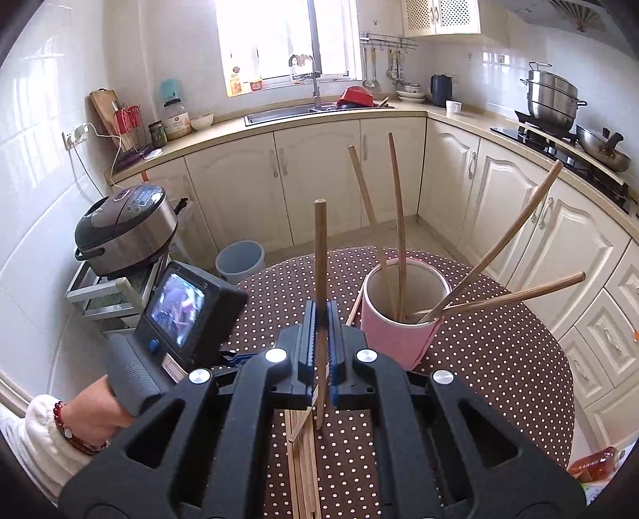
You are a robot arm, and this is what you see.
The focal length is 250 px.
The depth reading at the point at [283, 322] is 12.7 in.
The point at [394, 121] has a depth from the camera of 45.6 in.
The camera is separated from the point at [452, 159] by 44.4 in.
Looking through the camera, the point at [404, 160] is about 52.3 in away.
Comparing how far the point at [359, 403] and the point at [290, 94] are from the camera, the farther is the point at [290, 94].
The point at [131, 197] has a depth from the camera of 21.4 in.
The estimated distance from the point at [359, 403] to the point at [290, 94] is 69.0 in.
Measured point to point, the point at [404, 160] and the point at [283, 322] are 51.1 in apart.
